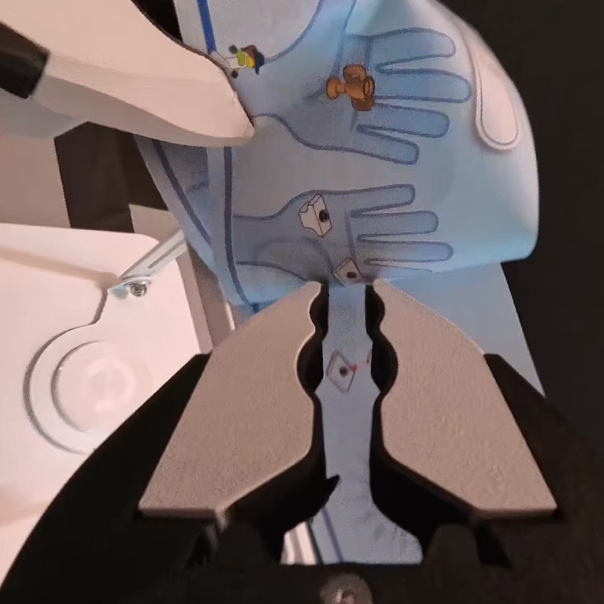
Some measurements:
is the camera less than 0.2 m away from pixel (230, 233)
yes
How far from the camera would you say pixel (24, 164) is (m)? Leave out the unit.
0.303
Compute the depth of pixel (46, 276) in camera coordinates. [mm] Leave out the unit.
287
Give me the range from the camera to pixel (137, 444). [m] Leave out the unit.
0.077
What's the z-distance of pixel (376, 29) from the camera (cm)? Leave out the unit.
11.0
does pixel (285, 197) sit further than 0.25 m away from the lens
no
